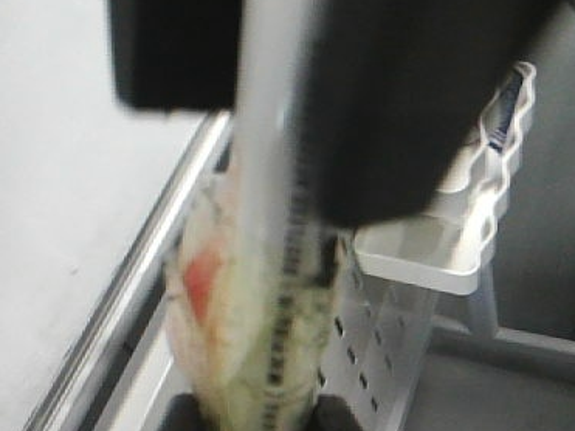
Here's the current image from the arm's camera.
Input: What depth does the camera see the spot at pixel (457, 417) at in cm? Digits only.
Output: 106.3
Input: Compute the depth of the spot at pixel (347, 219) in camera coordinates. (in cm) Digits only.
Output: 8.3
Input: Is the spot at pixel (8, 321) at less than 55 cm from the camera?
Output: yes
Input: Tell me the distance between the spot at pixel (347, 219) and the spot at pixel (171, 385). (in cm) Digits only.
Output: 24.5
Input: Less than 10 cm between the lens and the spot at pixel (171, 385)?
Output: no
Input: The spot at pixel (50, 355) or the spot at pixel (380, 169): which one is farther away from the camera?
Output: spot at pixel (50, 355)
Input: Roughly how far is the spot at pixel (8, 321) from the spot at pixel (457, 417) in the actual scene in cm? Digits only.
Output: 92.4
